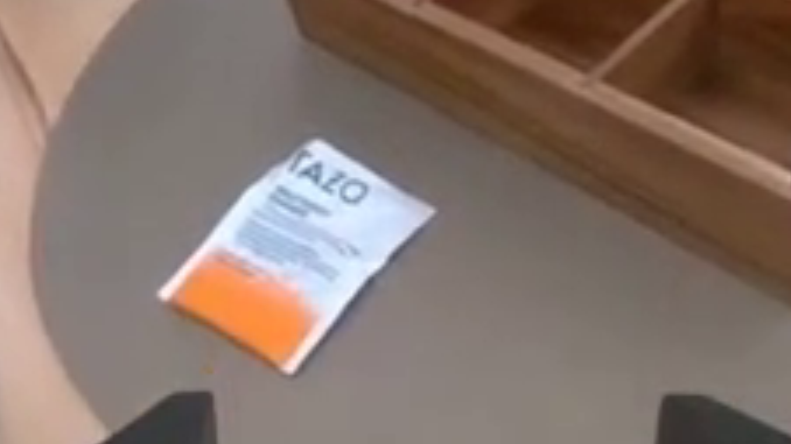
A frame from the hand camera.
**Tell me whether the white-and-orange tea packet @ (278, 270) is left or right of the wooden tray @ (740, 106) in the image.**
Left

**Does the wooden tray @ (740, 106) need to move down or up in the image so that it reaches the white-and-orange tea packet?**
Down

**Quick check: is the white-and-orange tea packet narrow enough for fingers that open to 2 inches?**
No

